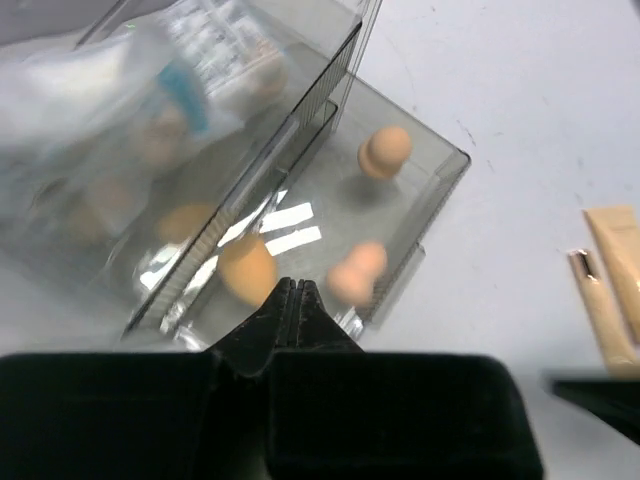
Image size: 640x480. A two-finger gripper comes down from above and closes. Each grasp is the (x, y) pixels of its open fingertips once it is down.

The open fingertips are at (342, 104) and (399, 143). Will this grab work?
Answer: No

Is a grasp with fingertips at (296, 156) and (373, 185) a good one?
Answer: No

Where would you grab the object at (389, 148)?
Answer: [[351, 137], [409, 177]]

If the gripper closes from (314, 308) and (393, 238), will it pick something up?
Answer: Yes

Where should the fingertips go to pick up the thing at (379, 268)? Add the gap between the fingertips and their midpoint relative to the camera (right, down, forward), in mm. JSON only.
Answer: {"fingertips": [[315, 267], [390, 283]], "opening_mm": 62, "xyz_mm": [33, 26, 317]}

